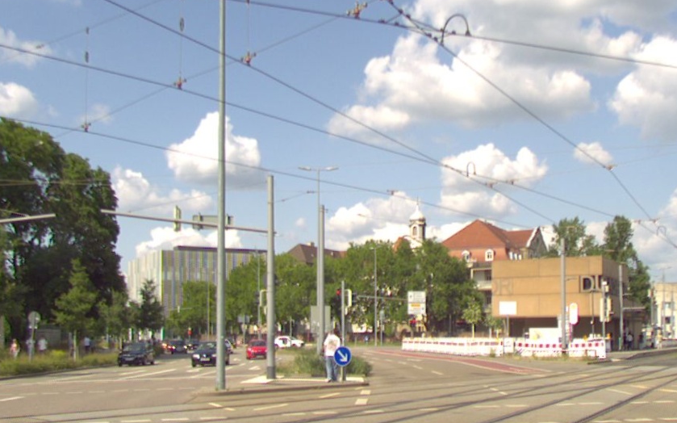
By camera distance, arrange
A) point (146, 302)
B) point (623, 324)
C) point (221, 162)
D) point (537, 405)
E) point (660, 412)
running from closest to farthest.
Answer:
point (660, 412)
point (537, 405)
point (221, 162)
point (623, 324)
point (146, 302)

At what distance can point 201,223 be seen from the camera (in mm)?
29615

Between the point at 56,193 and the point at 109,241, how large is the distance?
10581 millimetres

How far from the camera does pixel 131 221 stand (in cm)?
2920

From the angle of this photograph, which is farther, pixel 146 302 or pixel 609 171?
pixel 146 302

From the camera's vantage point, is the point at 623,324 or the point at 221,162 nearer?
the point at 221,162

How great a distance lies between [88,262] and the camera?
67537 millimetres

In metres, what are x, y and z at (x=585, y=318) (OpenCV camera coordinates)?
(19.72, 8.31, 63.49)

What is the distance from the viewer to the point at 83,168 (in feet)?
252

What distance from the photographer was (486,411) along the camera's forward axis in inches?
683

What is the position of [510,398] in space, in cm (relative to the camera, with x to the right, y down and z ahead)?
(466, 490, 2128)

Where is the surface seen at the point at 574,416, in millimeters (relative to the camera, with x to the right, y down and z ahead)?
(4782, 4021, 15856)

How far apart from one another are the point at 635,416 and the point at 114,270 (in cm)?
5949

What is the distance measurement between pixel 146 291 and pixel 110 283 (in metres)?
3.25

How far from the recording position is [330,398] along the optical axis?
22374 mm

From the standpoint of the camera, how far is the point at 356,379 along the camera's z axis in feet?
105

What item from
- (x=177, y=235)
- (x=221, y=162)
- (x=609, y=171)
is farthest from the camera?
(x=177, y=235)

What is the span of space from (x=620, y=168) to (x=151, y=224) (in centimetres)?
1668

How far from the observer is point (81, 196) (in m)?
67.3

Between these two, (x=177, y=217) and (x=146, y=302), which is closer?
(x=177, y=217)

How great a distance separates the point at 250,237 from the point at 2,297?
14.7m

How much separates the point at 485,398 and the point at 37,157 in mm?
57377

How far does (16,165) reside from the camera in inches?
2675
